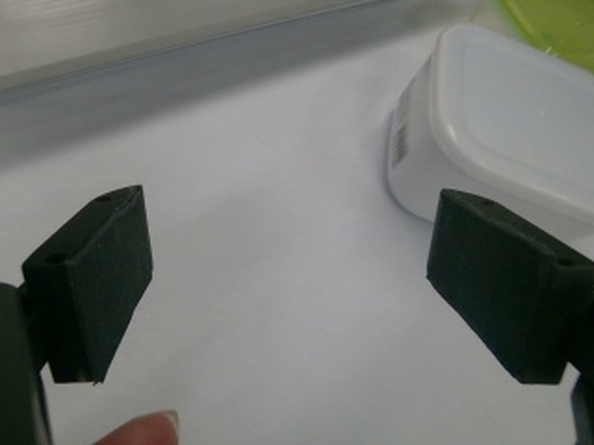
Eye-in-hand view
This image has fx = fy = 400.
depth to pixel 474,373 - 22 centimeters.
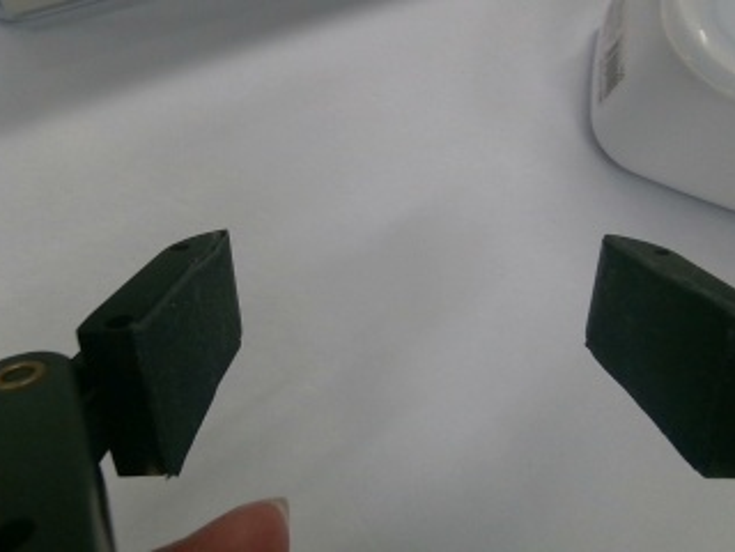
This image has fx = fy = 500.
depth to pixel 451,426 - 16 centimeters.
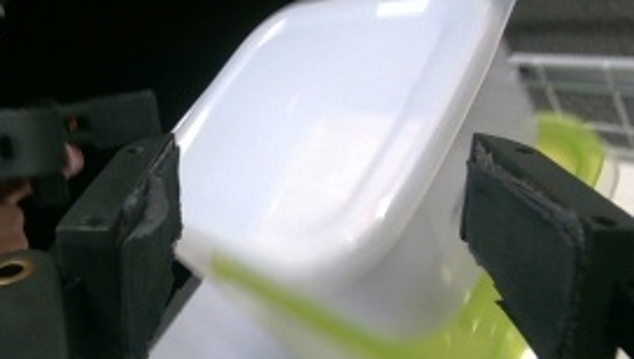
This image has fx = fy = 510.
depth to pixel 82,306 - 7 centimeters.
